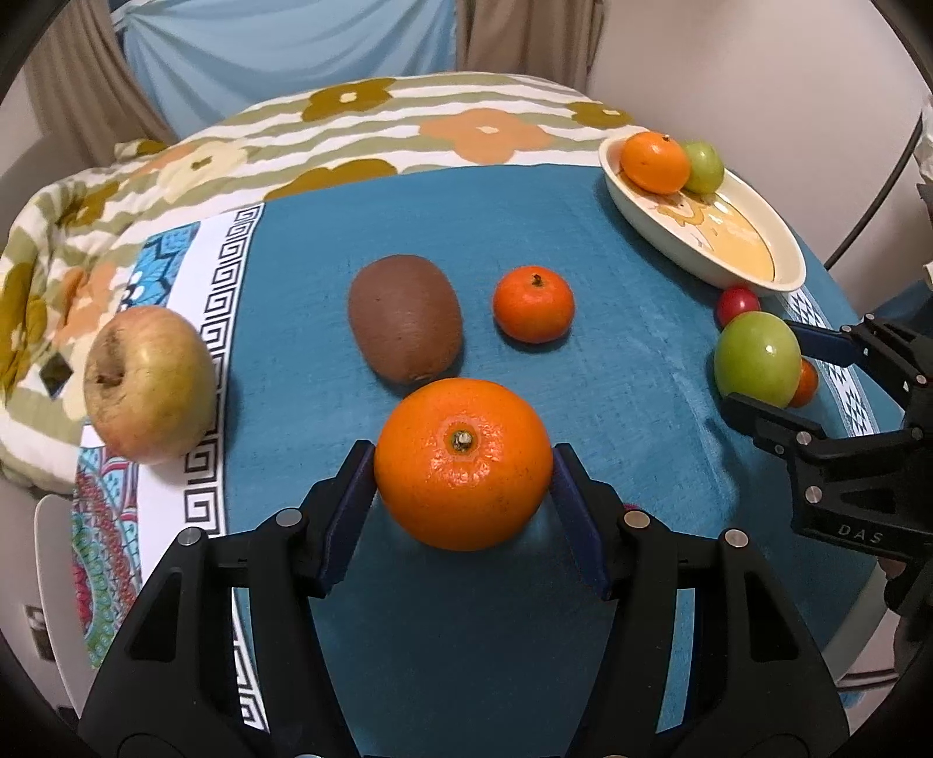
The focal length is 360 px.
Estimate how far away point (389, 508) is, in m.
0.10
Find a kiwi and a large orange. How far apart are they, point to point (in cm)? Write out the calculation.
Kiwi: pixel (406, 322), depth ~ 13.9 cm
Large orange: pixel (465, 459), depth ~ 9.4 cm
Offset across the image ~ 4.7 cm
Depth offset = 13.9 - 9.4 = 4.5 cm
Straight-line distance = sqrt(offset across the image**2 + depth offset**2) = sqrt(4.7**2 + 4.5**2) = 6.5 cm
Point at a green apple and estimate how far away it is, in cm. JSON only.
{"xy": [707, 169], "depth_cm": 23.1}
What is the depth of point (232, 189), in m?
0.58
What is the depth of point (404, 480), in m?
0.09
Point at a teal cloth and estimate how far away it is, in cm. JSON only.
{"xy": [452, 653], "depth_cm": 10.0}
